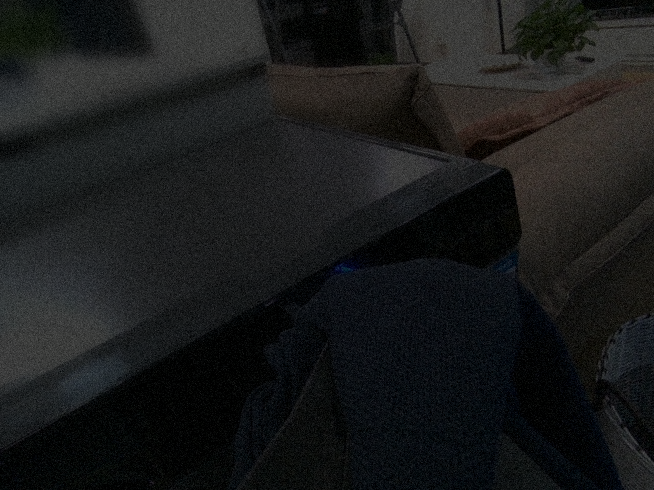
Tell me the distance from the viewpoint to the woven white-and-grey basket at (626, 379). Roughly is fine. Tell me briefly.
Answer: Looks like 82 centimetres.
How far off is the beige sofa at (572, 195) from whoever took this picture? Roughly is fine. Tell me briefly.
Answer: About 63 centimetres from the camera.
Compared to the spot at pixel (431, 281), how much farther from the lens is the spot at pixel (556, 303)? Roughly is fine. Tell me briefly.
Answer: 48 centimetres behind.
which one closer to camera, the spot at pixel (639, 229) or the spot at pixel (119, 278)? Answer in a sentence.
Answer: That's the spot at pixel (119, 278).
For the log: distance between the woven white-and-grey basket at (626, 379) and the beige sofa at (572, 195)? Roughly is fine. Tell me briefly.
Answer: approx 45 centimetres
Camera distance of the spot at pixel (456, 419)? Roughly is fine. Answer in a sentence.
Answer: Its depth is about 6 centimetres.
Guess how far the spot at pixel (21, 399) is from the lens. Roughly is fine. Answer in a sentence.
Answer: I'd say 25 centimetres.
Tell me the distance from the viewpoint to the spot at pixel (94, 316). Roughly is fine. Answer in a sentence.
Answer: The depth is 32 centimetres.
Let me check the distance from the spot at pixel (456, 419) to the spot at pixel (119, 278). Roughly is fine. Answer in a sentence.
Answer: My estimate is 37 centimetres.
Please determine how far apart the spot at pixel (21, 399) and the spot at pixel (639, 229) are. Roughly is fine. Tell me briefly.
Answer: About 84 centimetres.
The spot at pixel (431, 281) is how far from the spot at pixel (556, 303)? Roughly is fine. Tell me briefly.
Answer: 57 centimetres
